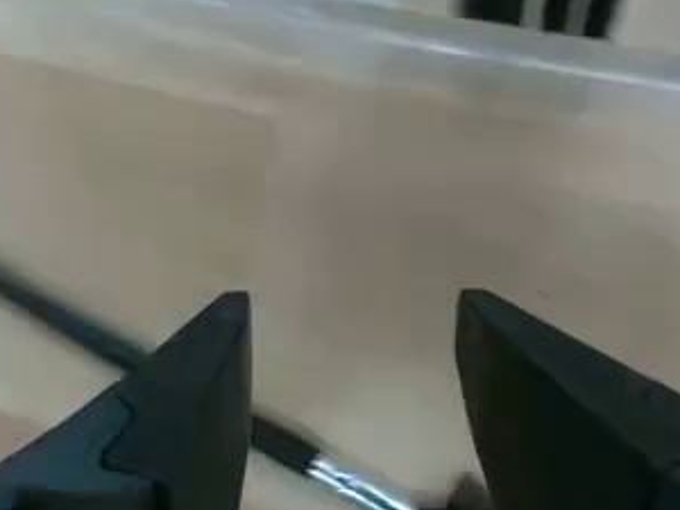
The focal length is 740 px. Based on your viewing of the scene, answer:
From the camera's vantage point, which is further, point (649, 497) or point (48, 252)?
point (48, 252)

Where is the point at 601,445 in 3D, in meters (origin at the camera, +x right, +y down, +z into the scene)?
(0.024, 0.017, 0.070)

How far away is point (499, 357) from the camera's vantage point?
0.298 ft

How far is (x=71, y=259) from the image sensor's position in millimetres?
143

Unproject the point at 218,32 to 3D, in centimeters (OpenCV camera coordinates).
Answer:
(-2.2, -4.1, 13.1)

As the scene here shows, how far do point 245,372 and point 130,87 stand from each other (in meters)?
0.07

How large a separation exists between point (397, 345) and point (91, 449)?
0.265ft

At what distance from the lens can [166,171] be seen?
0.450 feet

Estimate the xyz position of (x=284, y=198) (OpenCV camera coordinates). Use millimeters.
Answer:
(-10, -11, 135)

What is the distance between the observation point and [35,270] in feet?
0.47

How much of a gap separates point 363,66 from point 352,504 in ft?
0.27

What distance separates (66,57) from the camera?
13.6cm

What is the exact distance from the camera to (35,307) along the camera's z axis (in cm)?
14.5

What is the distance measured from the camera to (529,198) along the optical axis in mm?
129

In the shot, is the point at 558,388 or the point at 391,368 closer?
the point at 558,388

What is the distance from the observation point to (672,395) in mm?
76

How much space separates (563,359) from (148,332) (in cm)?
8.6

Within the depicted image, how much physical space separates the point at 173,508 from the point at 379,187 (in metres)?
0.08

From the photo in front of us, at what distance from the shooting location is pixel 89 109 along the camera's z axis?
137 mm

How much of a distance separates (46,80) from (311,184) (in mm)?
56

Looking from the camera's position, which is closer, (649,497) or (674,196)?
(649,497)
